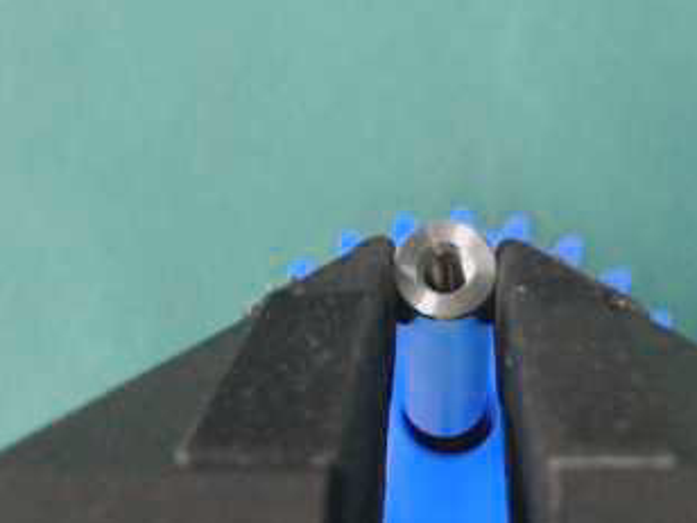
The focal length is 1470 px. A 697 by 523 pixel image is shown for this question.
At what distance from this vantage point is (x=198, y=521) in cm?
8.8

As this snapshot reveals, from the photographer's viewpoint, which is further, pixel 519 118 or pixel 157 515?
pixel 519 118

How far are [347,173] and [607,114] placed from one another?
5.2cm

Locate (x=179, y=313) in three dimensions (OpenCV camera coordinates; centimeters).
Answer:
(-3.1, 1.0, 27.3)

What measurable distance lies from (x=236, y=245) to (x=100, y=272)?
0.026 m

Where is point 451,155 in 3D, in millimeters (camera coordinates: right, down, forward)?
(20, -20, 282)

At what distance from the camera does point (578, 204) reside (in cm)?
27.6

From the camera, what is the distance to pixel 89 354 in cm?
27.2

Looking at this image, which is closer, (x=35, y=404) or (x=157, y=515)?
(x=157, y=515)

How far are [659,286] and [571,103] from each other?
4.2cm

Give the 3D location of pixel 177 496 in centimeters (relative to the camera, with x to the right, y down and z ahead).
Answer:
(-1.0, 1.4, 9.0)

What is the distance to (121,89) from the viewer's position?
0.294 m

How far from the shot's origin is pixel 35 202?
0.285 meters

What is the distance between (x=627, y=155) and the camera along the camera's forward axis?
279 mm

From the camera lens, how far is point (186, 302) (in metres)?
0.274

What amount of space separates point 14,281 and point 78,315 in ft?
0.047

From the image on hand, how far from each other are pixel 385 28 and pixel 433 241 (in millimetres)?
139

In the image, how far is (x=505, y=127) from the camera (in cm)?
28.4

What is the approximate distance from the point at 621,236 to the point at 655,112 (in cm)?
2.8

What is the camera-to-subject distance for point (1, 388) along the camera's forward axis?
27.0 centimetres
